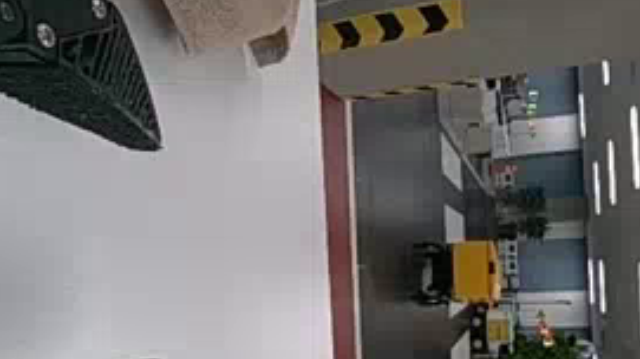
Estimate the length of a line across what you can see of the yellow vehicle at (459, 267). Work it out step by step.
Actual size: about 52.5 cm
Endpoints: (459, 244), (459, 301)
Apparent size = 301 - 244 = 57 px
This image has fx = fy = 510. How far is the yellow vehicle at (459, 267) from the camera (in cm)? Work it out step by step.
Depth = focal length * actual size / apparent size = 510 * 52.5 / 57 = 469.7 cm
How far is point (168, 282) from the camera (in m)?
0.32
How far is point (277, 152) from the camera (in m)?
0.46
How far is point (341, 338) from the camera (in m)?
2.91
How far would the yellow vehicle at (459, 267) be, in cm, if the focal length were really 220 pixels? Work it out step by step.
Depth = focal length * actual size / apparent size = 220 * 52.5 / 57 = 202.6 cm
